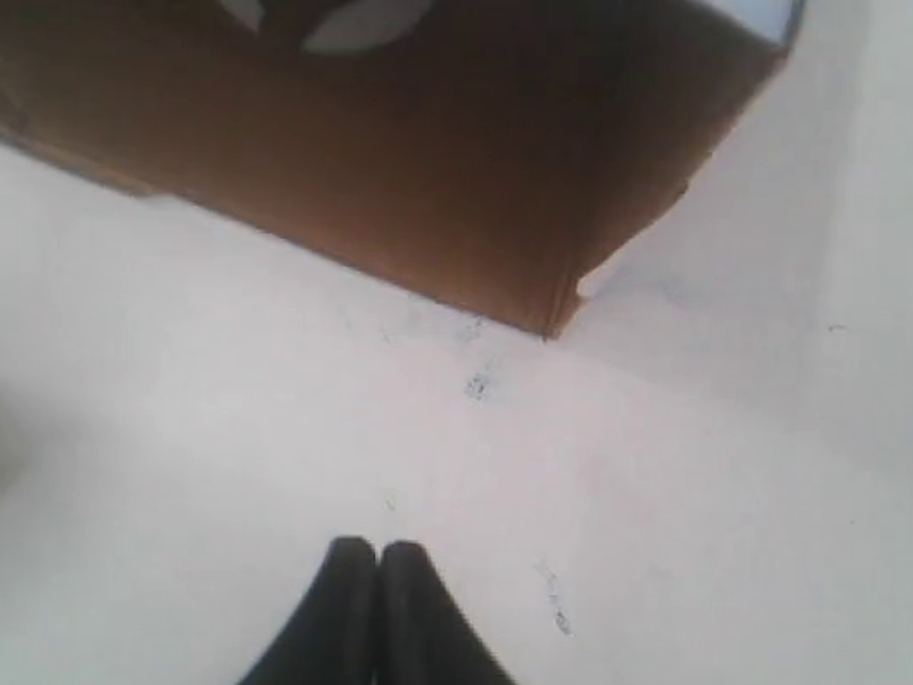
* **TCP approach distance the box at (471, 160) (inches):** 7.1
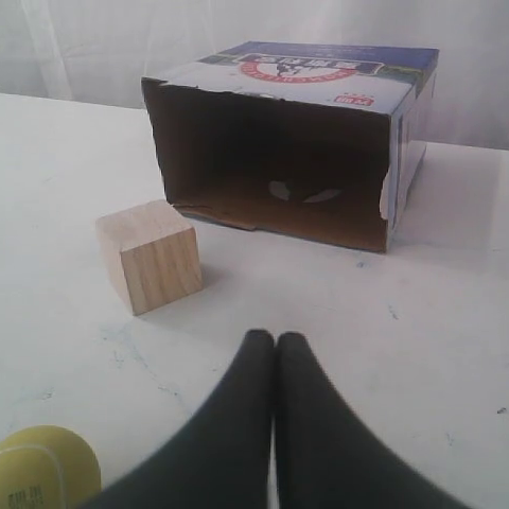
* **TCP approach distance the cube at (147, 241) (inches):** 10.2
